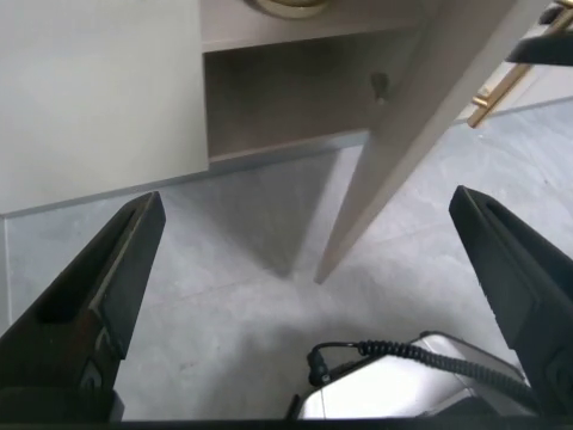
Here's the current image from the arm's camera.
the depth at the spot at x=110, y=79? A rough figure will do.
The distance from the camera to the spot at x=110, y=79 is 52 cm.
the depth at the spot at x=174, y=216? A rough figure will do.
The distance from the camera to the spot at x=174, y=216 is 85 cm.
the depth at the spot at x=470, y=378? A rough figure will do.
The distance from the camera to the spot at x=470, y=378 is 57 cm.
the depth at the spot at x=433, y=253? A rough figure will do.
The distance from the camera to the spot at x=433, y=253 is 92 cm.
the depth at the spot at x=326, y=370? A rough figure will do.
The distance from the camera to the spot at x=326, y=370 is 57 cm.
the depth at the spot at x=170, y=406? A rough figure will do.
The distance from the camera to the spot at x=170, y=406 is 70 cm.
